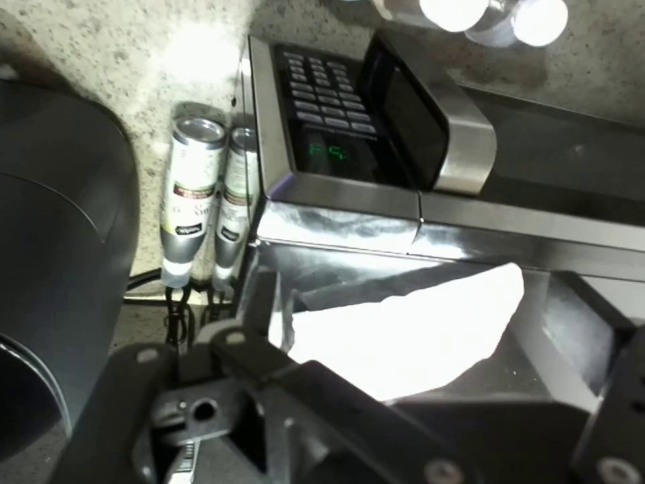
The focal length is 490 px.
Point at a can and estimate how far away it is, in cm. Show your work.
Pixel: (187, 195)
Edge pixels: (164, 199), (215, 206)
Apparent size = sqrt((215 - 164)**2 + (206 - 199)**2) = 51 px
Actual size ~ 5.4 cm
Depth = focal length * actual size / apparent size = 490 * 5.4 / 51 = 51.9 cm
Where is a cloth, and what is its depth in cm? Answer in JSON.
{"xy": [410, 329], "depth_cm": 33.4}
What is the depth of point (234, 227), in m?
0.527
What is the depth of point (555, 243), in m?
0.305
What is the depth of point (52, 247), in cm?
34.3
